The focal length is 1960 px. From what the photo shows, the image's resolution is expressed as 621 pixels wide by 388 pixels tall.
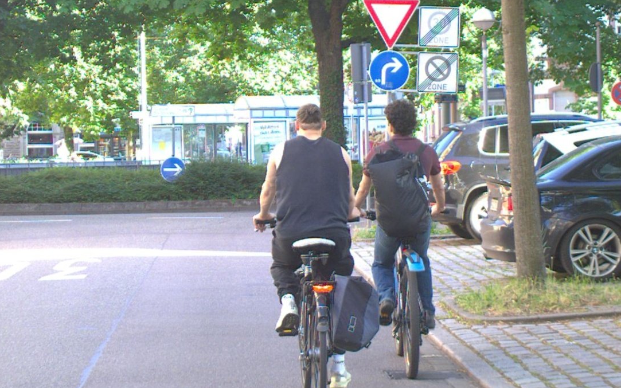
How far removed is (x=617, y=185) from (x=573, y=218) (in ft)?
1.70

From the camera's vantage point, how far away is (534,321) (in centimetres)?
1531

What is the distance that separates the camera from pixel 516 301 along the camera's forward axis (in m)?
16.1

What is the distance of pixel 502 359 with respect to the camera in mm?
13465

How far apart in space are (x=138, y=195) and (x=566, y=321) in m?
30.9

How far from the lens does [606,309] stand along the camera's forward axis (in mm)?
15798

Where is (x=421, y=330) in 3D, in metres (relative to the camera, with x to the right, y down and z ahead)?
(0.71, 0.88, 12.68)

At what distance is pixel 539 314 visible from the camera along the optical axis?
15.8 metres

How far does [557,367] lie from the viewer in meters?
12.8

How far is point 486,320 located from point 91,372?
3.91 m

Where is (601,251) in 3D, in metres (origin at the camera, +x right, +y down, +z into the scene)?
(2.74, 0.54, 18.69)

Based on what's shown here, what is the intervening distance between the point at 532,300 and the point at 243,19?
111 feet

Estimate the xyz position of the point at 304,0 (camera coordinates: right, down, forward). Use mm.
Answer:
(-134, -4566, 46570)

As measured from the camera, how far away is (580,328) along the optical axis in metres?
14.9

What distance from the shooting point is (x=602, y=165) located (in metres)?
19.0

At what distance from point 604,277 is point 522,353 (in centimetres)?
511

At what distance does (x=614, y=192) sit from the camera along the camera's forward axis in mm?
18690
